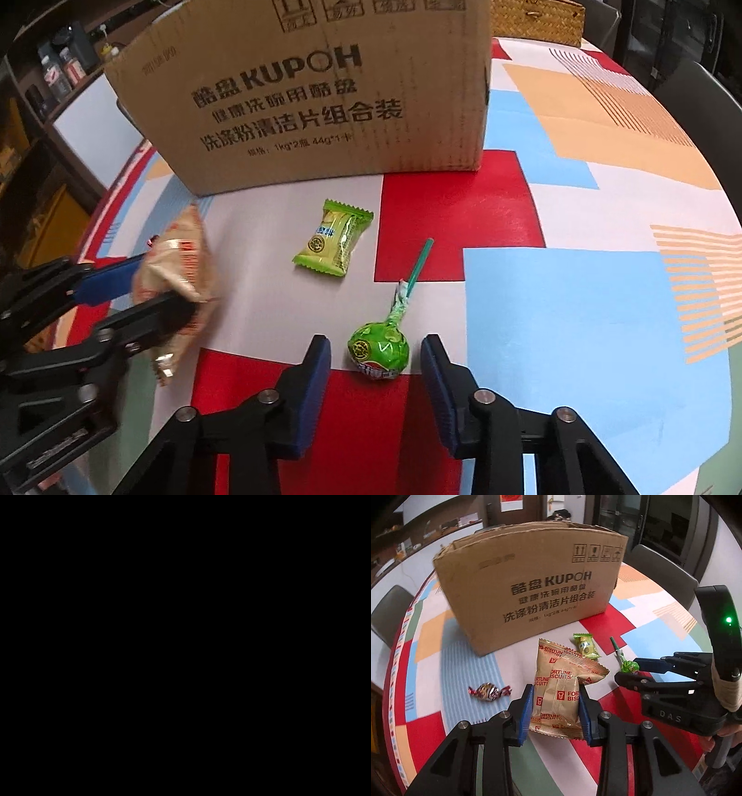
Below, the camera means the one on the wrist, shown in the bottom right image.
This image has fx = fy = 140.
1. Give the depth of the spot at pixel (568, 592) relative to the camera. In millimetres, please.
roughly 170mm
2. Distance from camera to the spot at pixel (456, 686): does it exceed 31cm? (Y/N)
N
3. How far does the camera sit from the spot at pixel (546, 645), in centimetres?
roughly 13cm
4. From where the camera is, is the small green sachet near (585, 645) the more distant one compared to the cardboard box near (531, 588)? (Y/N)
Y
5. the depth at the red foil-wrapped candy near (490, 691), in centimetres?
roughly 15cm
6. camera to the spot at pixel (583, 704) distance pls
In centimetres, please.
roughly 9cm
